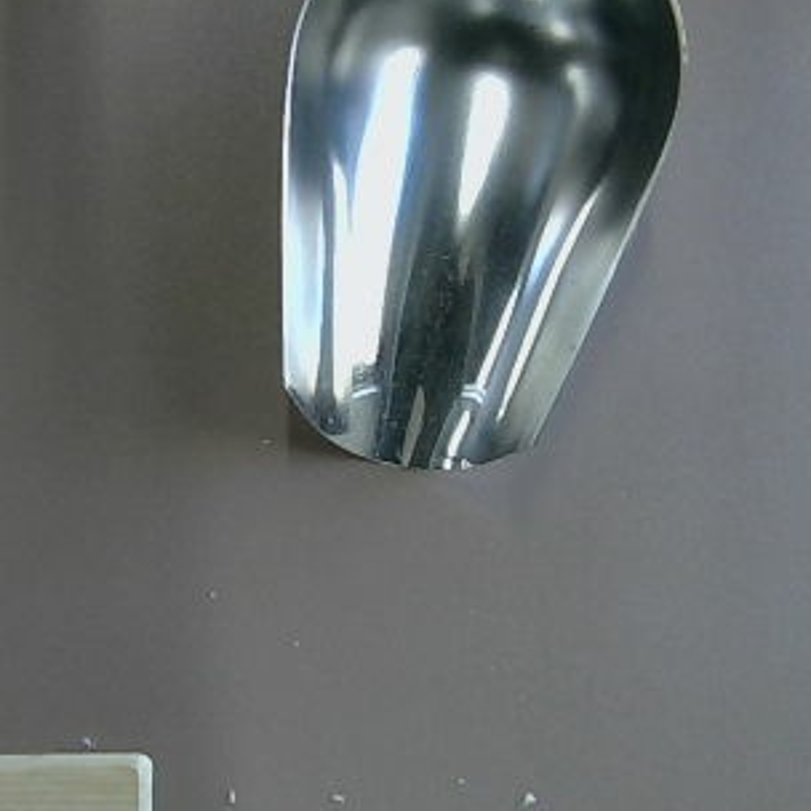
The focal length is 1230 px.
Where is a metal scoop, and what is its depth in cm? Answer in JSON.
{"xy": [486, 52], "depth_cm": 32.0}
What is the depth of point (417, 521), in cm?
34.3
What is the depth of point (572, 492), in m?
0.34
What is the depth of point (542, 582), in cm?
34.1
